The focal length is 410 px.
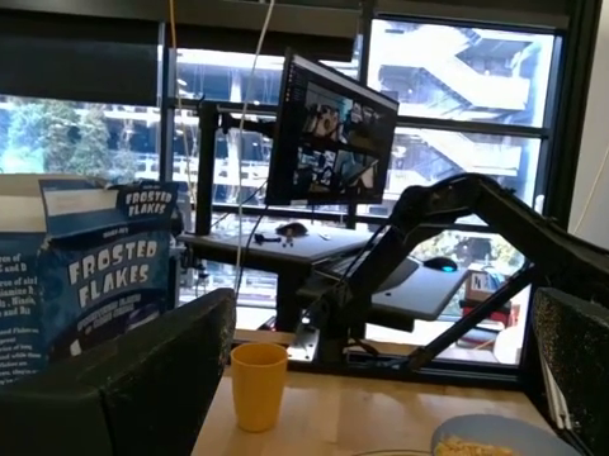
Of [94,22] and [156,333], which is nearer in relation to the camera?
[156,333]

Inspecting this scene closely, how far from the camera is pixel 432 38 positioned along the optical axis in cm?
310.3

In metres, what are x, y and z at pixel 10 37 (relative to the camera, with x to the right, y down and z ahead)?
(-2.097, -1.372, 3.157)

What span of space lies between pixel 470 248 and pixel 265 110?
1943mm

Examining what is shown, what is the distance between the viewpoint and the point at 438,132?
3225 millimetres

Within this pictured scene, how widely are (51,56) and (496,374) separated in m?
3.605

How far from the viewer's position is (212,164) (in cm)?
127.2

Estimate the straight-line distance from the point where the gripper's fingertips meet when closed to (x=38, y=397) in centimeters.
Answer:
7.7

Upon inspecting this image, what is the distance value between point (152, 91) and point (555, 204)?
10.197ft

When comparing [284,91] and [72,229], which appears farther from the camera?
[284,91]

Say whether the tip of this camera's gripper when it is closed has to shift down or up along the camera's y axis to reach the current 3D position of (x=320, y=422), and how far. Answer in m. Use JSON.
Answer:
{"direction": "down", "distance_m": 0.268}

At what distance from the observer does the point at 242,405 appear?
0.567m

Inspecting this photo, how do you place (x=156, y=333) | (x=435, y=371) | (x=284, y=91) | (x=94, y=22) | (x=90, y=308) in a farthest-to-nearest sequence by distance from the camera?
(x=94, y=22) → (x=284, y=91) → (x=435, y=371) → (x=90, y=308) → (x=156, y=333)

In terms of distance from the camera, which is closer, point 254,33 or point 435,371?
point 435,371

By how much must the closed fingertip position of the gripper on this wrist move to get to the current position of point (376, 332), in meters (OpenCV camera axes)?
(0.152, 0.230, 0.860)

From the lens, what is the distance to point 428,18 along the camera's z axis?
297.6 cm

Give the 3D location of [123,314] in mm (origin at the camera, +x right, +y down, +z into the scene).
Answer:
(-184, 90, 439)

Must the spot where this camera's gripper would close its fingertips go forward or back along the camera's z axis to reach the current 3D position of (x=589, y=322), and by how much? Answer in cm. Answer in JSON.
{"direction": "back", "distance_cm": 2.9}

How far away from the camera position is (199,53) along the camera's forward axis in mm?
3150

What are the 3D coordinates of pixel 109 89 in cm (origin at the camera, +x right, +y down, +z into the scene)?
(-143.0, -102.8, 318.1)

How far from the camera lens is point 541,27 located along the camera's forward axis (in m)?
2.866

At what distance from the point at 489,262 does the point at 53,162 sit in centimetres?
346.3

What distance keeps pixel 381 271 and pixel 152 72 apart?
3062 millimetres

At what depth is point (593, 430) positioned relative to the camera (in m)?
0.078

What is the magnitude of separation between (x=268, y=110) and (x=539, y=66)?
7.126ft

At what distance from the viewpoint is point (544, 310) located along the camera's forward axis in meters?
0.095

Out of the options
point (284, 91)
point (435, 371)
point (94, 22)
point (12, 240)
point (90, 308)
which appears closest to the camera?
point (12, 240)
